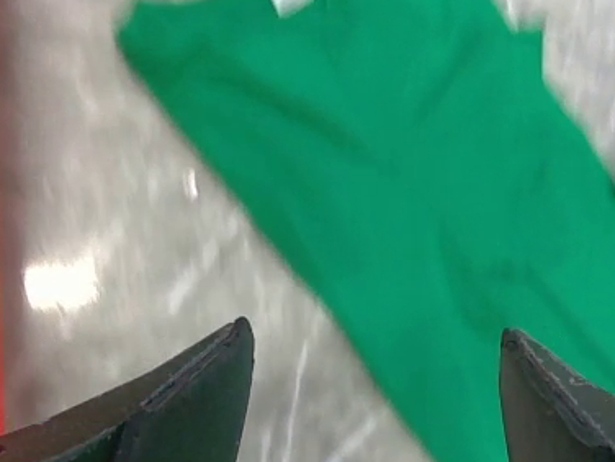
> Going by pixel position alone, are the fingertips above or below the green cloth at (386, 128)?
Below.
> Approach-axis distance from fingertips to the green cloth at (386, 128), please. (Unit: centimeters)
Roughly 23.8 cm.
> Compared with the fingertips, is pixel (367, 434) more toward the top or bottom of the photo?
Bottom.
